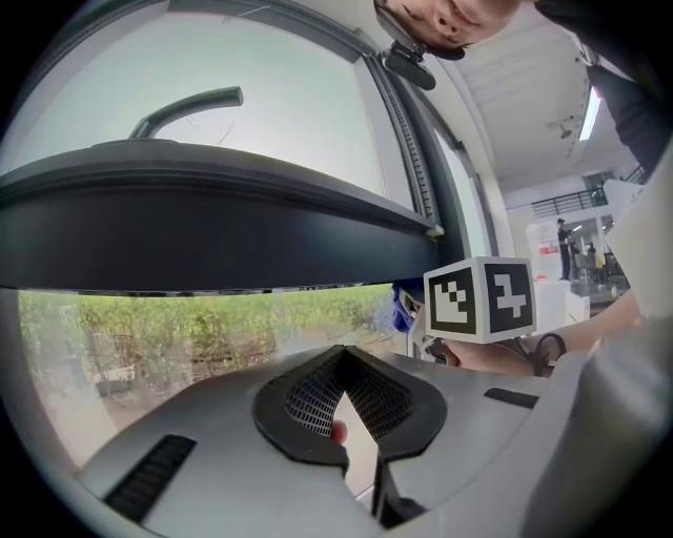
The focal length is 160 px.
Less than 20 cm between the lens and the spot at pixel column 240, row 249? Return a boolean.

true

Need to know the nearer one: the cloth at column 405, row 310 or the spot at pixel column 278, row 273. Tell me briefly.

Closer: the spot at pixel column 278, row 273

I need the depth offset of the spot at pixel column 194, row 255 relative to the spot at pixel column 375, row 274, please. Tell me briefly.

Just about -8.7 cm.

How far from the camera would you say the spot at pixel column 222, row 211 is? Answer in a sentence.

I'd say 8.6 cm.

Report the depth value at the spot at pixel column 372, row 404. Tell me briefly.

About 7.3 cm.

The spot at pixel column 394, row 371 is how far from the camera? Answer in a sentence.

It's 6.8 cm away.

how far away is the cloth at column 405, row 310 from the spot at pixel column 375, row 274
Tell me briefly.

approx 11.6 cm

